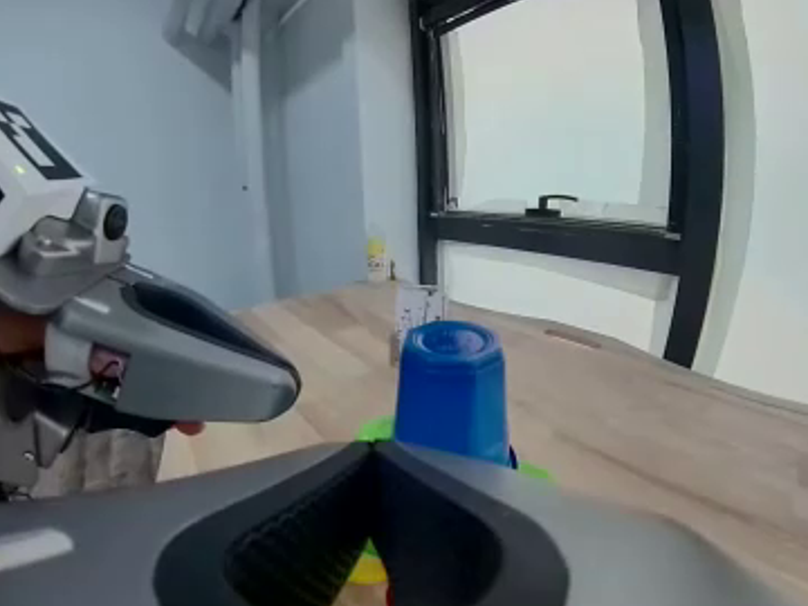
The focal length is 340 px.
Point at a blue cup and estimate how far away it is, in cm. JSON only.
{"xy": [452, 387], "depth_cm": 13.4}
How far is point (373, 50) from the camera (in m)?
1.066
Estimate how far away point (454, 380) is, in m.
0.134
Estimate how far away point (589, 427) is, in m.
0.376
